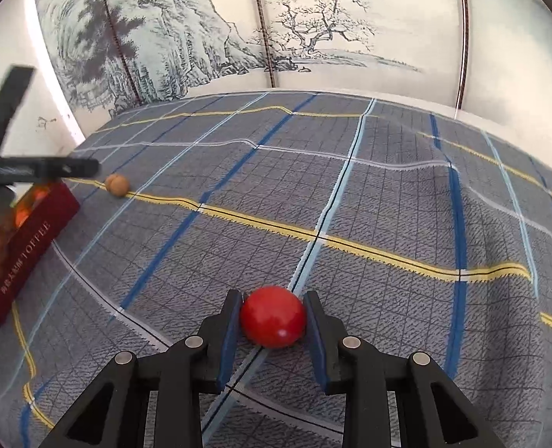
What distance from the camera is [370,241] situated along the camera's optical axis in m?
0.152

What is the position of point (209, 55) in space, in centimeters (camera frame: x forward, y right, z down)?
(53.3, -18.5, -48.3)

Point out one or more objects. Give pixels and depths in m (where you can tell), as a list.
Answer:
- dark red box (31,240)
- glossy round red fruit (273,316): 0.099 m

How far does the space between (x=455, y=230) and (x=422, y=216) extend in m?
0.029

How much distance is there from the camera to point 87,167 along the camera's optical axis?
0.156m

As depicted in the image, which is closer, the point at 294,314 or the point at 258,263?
the point at 294,314

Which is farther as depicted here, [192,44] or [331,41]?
[192,44]

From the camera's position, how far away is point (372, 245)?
0.149 m

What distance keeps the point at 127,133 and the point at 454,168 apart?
57.7cm

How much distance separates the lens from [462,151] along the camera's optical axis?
0.727 feet

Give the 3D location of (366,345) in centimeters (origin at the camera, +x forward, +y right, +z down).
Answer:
(7.5, 3.4, 4.4)

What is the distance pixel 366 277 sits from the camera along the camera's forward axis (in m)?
0.134

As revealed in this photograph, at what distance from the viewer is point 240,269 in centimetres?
15.1

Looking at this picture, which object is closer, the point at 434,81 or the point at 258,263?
the point at 258,263

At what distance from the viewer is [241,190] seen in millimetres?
207

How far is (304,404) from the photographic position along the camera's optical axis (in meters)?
0.089

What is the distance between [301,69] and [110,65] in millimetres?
686

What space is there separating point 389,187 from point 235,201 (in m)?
0.133
